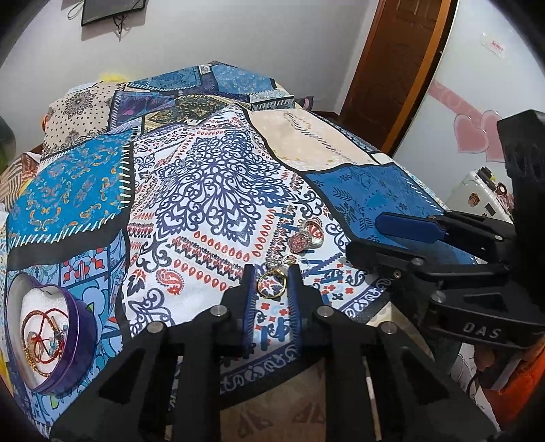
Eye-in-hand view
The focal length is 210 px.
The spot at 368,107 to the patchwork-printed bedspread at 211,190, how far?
Roughly 2021 millimetres in a straight line.
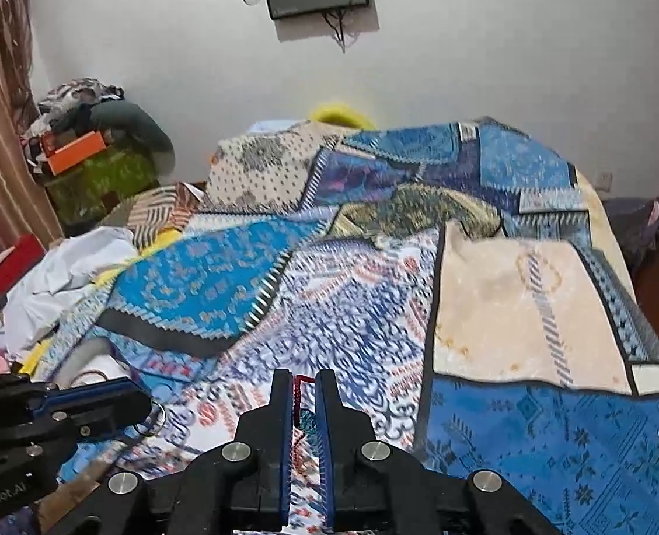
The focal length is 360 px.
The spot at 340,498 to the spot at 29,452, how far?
Roughly 114 millimetres in a straight line.
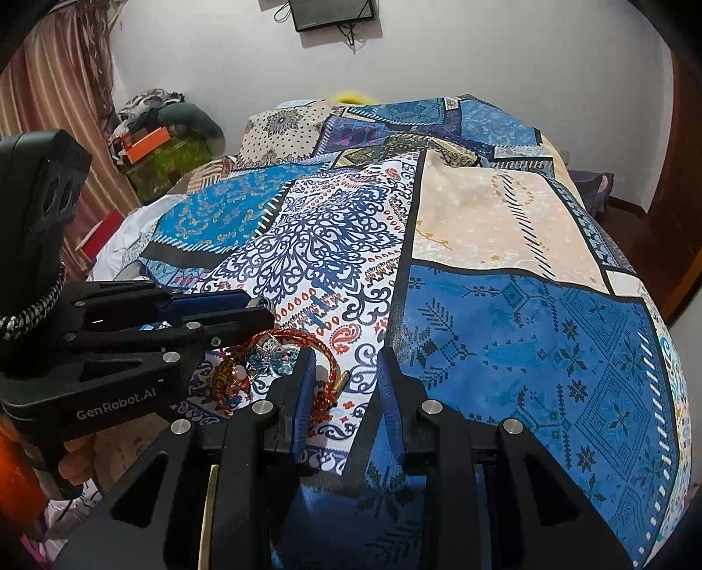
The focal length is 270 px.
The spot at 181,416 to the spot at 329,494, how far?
Roughly 80 millimetres in a straight line.
